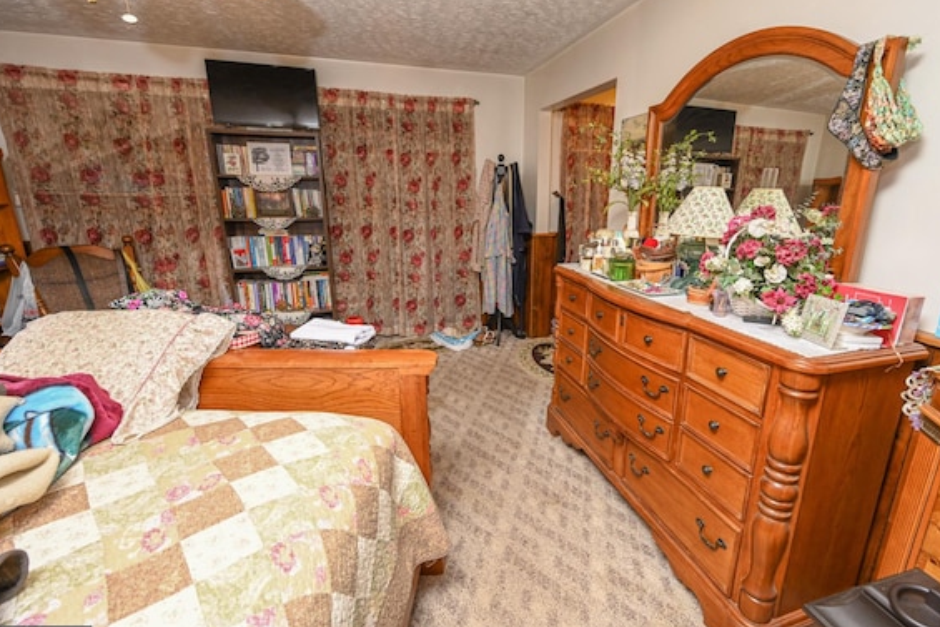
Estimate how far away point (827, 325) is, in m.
1.11
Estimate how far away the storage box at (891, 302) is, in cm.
110.2
